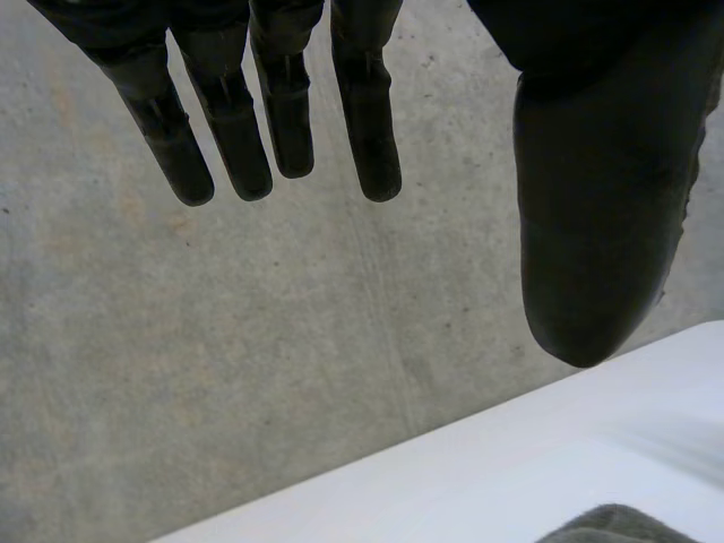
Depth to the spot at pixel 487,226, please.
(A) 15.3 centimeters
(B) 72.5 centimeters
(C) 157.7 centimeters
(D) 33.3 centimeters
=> (B) 72.5 centimeters
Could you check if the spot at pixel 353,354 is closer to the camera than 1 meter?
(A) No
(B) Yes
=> (B) Yes
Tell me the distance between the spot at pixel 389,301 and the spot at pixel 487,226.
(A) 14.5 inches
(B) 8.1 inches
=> (B) 8.1 inches
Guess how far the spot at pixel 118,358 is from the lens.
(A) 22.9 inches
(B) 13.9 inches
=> (A) 22.9 inches
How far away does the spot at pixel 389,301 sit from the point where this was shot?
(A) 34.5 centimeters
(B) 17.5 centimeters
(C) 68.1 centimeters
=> (C) 68.1 centimeters
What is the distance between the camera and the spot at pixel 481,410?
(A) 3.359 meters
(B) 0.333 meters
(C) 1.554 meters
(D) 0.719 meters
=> (D) 0.719 meters
